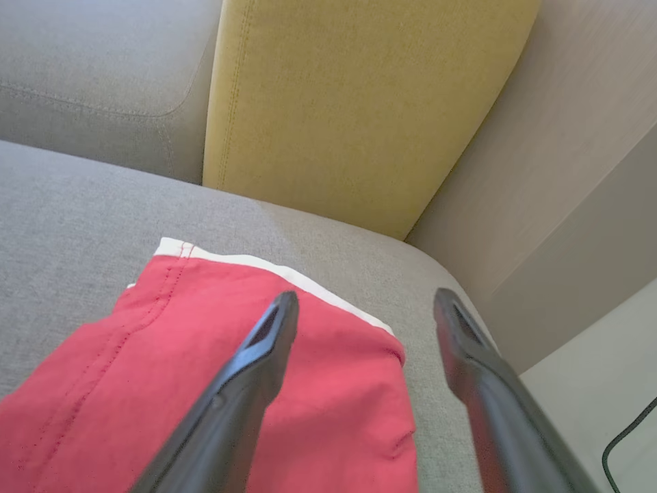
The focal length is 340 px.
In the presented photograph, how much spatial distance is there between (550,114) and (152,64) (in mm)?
502

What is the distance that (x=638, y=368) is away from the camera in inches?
15.58

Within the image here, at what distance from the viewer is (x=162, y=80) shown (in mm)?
481

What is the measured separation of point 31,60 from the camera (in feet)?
1.287

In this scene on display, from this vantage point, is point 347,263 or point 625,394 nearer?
point 347,263

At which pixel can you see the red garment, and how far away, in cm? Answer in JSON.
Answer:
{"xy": [92, 383], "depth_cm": 11.7}

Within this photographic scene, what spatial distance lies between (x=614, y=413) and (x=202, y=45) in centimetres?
88.1

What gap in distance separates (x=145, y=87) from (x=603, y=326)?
708mm

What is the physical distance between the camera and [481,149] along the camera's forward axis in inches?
16.02

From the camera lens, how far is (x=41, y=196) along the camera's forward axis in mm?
230

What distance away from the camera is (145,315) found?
5.90 inches

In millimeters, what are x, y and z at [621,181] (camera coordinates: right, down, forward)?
(258, -59, 275)

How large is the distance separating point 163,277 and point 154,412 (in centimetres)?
7.1

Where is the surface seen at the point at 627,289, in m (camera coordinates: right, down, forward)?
(0.399, 0.056, 0.405)

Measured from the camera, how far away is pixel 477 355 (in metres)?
0.074

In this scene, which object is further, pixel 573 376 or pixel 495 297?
pixel 573 376

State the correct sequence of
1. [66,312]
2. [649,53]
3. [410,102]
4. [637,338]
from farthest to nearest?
[637,338], [410,102], [649,53], [66,312]

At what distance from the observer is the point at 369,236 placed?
1.197 feet
